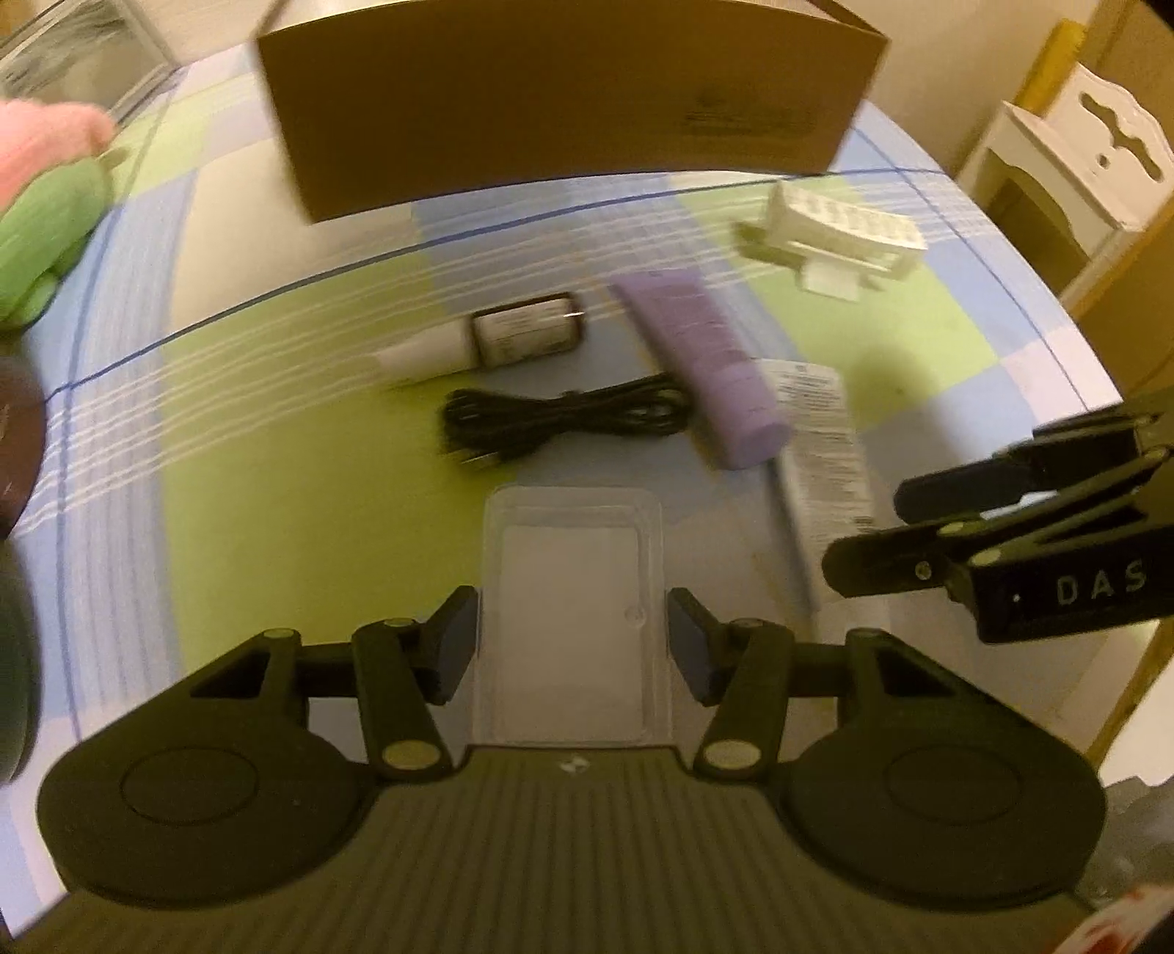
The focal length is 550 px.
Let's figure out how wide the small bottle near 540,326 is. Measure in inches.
0.9in
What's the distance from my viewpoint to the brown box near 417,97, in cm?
20.8cm
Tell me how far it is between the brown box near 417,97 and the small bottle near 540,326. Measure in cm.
13.3cm
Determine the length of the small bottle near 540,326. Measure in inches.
3.3in
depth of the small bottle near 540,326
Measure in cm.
21.0cm
